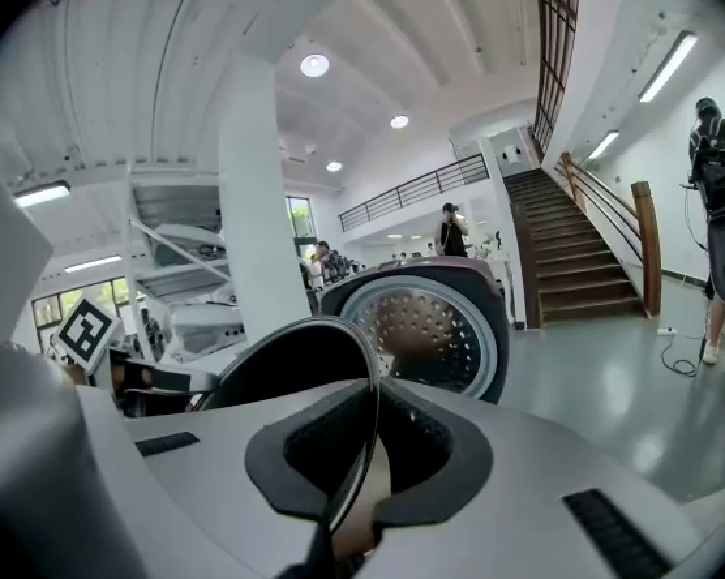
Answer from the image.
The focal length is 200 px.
The depth at pixel (428, 295) is 225 millimeters.
Looking through the camera, pixel (489, 357) is about 205 millimeters away.
Looking at pixel (211, 240) and pixel (196, 222), what sits nearer the lens is pixel (211, 240).
Between pixel (404, 145) and pixel (531, 346), the one that lies farther from the camera is pixel (404, 145).
The distance between the lens and pixel (344, 215) is 6948 millimeters.
